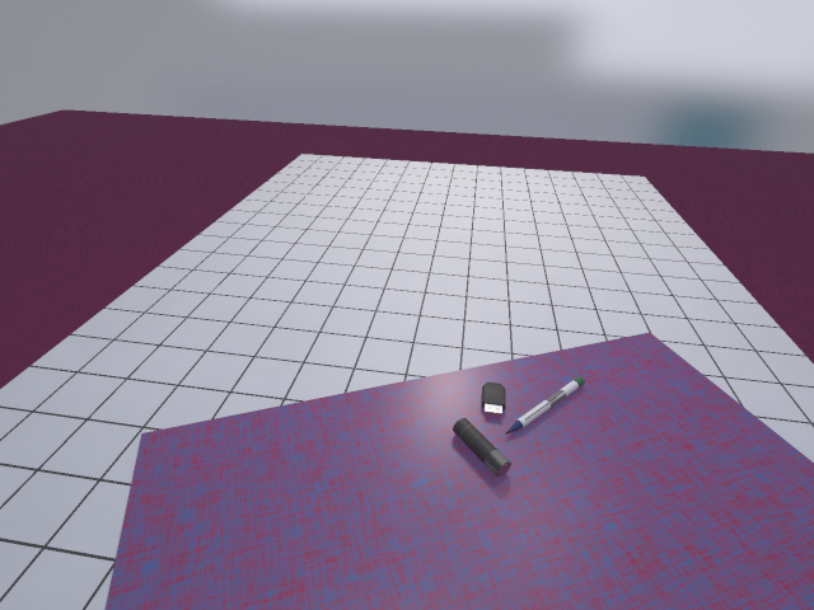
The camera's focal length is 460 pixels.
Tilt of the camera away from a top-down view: 57 deg
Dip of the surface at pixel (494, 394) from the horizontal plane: 0 deg
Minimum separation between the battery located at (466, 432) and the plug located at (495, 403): 2.1 centimetres
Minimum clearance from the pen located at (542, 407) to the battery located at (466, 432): 1.9 centimetres
